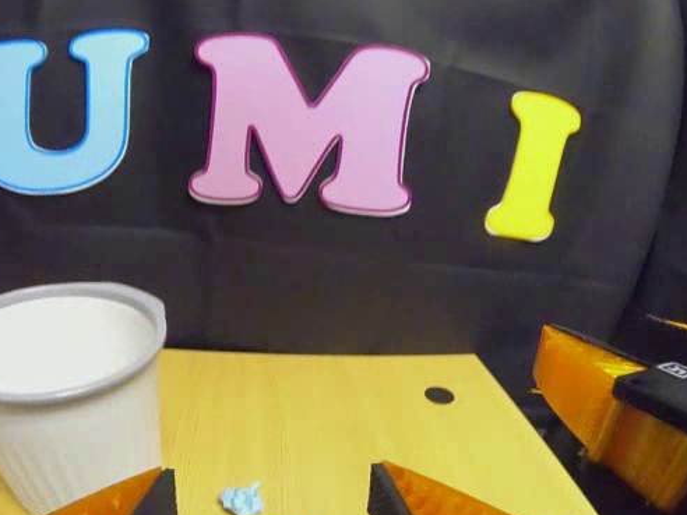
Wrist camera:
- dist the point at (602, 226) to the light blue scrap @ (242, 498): 78.7 centimetres.
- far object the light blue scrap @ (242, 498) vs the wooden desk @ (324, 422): The wooden desk.
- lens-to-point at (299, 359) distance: 74.7 centimetres.
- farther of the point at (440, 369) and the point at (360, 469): The point at (440, 369).
